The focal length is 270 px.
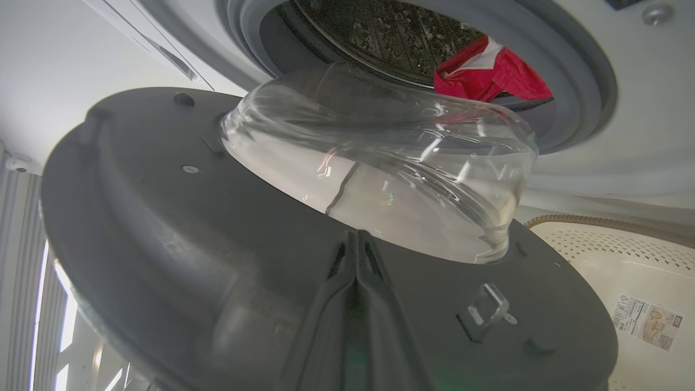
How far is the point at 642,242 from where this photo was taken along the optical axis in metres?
0.344

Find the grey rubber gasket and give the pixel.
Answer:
(592, 82)

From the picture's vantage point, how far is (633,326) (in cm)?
38.2

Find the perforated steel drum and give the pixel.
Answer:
(391,33)

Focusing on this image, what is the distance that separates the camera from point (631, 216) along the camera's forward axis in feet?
1.102

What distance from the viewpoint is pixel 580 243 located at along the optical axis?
0.406 metres

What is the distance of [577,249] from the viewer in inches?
16.20

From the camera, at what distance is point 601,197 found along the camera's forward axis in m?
0.336

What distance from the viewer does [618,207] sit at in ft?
1.099
